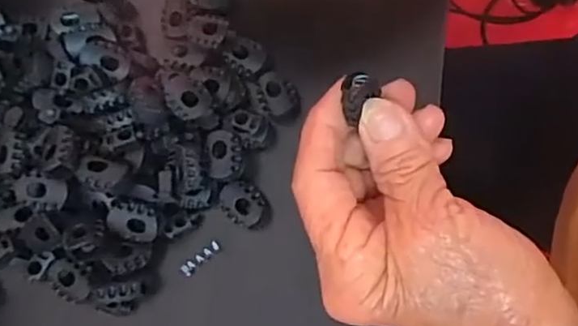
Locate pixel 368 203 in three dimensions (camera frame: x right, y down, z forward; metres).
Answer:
(0.033, 0.016, 0.240)

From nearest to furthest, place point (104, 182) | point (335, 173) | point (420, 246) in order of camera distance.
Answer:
1. point (420, 246)
2. point (335, 173)
3. point (104, 182)

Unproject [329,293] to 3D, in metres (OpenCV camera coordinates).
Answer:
(0.014, 0.044, 0.204)

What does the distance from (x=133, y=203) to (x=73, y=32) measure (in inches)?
3.50

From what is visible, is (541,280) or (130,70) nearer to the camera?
(541,280)

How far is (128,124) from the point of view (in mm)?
277

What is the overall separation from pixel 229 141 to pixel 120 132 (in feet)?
0.155

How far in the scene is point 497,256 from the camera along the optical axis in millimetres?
195

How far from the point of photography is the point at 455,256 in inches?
7.66

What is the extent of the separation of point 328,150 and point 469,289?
7.0 centimetres

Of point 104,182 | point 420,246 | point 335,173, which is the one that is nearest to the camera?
point 420,246

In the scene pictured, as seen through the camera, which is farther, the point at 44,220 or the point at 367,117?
the point at 44,220

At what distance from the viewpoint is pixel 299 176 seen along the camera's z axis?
0.216 m

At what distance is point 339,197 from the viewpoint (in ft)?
0.694

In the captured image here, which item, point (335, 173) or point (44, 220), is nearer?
point (335, 173)

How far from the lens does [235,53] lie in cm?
29.2

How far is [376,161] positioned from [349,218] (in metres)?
0.027

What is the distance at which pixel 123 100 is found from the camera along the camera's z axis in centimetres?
28.3

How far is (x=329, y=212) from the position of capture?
209 millimetres

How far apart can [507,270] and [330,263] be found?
0.197 feet

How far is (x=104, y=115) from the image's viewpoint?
280mm

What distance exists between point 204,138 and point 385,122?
0.307 ft

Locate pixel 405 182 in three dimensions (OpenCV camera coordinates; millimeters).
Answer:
(42, 7, 210)
